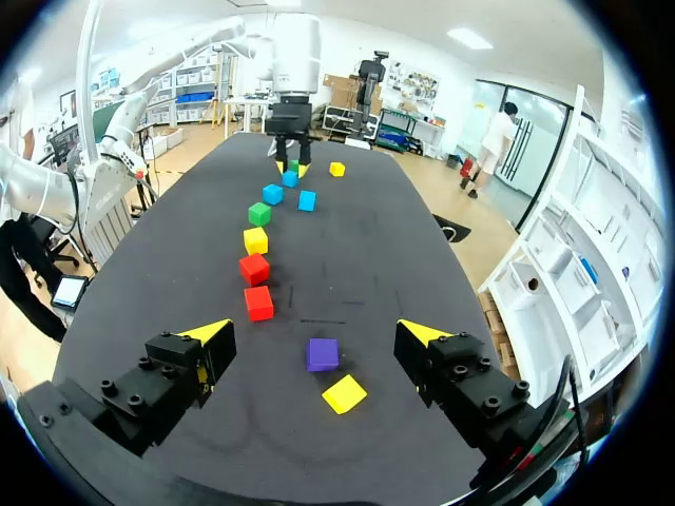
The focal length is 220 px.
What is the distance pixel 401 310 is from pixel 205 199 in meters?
0.433

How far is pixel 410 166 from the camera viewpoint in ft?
11.144

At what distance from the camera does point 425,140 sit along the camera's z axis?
14.002 feet

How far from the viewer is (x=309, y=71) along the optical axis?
0.341 meters

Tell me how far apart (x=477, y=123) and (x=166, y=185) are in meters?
5.691

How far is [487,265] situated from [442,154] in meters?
3.612

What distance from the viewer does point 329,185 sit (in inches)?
22.12

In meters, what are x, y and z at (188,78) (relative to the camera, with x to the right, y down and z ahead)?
(-2.765, -3.440, 2.979)

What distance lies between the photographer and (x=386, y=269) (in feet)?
1.203

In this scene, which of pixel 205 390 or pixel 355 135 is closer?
pixel 205 390

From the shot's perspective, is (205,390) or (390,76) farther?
(390,76)

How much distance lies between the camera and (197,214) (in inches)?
15.23

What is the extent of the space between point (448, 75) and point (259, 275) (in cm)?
552.1

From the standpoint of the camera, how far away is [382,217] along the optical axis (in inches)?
19.13

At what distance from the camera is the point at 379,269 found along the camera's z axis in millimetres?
364

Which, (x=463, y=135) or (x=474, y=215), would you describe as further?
(x=463, y=135)

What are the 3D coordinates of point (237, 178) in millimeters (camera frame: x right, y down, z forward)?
(-212, -167, 514)
